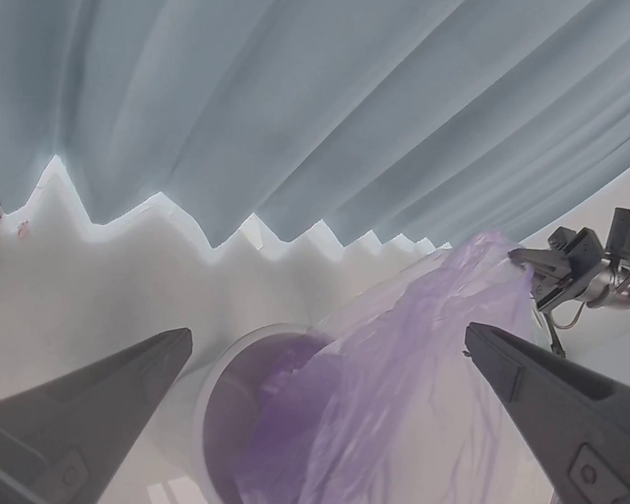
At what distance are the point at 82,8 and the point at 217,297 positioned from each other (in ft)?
1.62

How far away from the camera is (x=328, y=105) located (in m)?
0.29

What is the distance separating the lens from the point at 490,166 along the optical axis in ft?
2.15

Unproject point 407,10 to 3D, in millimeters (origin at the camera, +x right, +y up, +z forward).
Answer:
(90, 227, 209)

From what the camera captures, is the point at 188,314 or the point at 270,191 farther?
the point at 188,314

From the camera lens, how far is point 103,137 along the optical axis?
0.26m

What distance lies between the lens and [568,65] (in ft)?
1.15

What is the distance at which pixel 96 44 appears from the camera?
194 mm

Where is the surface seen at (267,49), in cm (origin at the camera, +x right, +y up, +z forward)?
(-5.6, 22.4, 27.2)

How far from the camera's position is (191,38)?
0.670ft

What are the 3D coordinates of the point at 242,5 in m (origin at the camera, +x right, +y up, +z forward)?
(-0.073, 0.232, 0.211)

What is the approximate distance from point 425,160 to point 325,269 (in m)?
0.37

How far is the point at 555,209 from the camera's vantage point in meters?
1.39

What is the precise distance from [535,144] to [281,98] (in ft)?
2.18

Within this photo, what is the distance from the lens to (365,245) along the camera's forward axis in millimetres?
924

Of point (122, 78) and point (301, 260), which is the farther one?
point (301, 260)

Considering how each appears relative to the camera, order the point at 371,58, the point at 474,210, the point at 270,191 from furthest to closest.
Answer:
the point at 474,210 > the point at 270,191 > the point at 371,58

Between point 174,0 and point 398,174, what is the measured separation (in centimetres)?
52.7

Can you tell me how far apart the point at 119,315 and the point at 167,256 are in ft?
0.46

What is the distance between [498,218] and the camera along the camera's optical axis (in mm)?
1143

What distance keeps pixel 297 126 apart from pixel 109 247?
1.268 feet

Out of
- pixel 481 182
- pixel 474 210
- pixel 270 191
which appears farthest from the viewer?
pixel 474 210
